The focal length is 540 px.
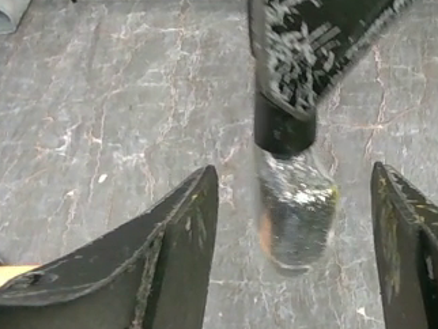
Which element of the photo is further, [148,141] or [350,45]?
[148,141]

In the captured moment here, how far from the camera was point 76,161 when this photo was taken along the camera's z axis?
477mm

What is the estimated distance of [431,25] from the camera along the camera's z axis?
466 millimetres

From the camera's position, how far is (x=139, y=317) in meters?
0.08

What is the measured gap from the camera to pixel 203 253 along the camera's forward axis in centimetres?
13.4

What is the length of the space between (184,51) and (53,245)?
0.21 m

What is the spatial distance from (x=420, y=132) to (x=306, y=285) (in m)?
0.15

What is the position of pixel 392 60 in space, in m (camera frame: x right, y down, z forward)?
(0.155, -0.093, 0.456)

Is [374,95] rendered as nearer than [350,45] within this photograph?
No

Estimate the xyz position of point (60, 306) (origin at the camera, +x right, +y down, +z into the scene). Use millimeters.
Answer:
(-18, 16, 65)

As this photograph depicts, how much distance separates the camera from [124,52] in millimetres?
531

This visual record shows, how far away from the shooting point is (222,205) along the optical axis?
423mm

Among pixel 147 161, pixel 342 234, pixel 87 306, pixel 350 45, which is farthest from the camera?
pixel 147 161

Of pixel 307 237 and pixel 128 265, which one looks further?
pixel 307 237

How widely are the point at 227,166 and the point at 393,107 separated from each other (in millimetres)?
147

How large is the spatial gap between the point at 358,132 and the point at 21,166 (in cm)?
28.8

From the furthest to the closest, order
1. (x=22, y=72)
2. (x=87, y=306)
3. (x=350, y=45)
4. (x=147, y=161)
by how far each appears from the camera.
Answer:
(x=22, y=72) > (x=147, y=161) > (x=350, y=45) > (x=87, y=306)

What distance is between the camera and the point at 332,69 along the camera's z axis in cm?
10.9

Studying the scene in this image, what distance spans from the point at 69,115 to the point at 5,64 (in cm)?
10.8

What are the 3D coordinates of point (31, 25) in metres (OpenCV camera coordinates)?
(-0.194, -0.147, 0.579)

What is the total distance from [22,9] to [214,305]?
0.38m

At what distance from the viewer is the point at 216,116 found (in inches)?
18.41

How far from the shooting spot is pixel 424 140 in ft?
1.35
